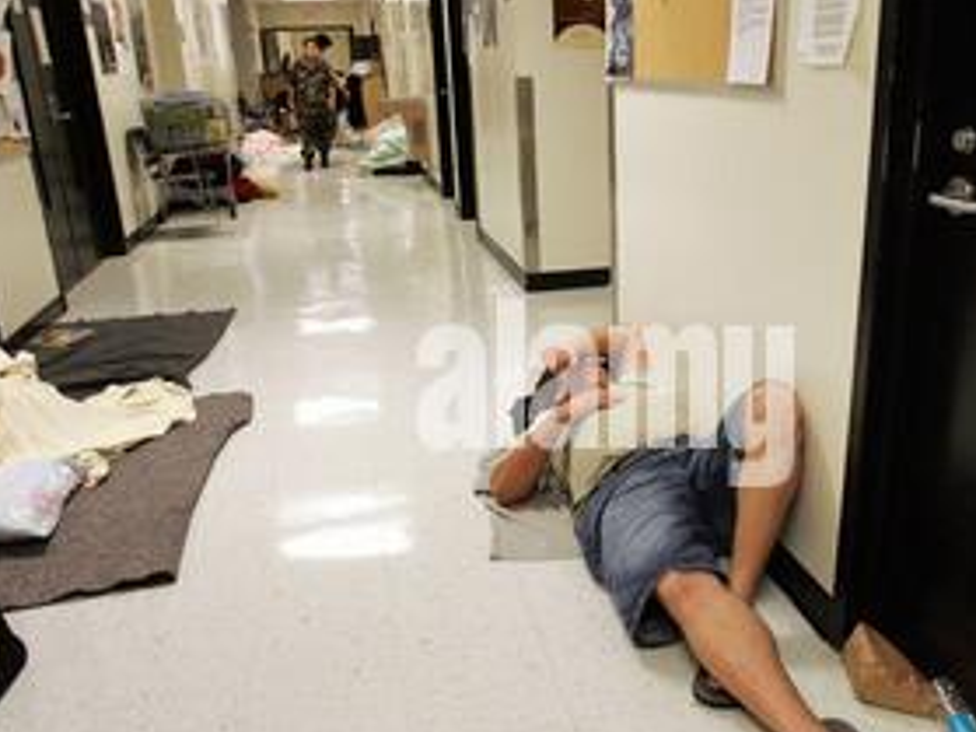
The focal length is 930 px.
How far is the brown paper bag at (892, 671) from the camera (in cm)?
181.7
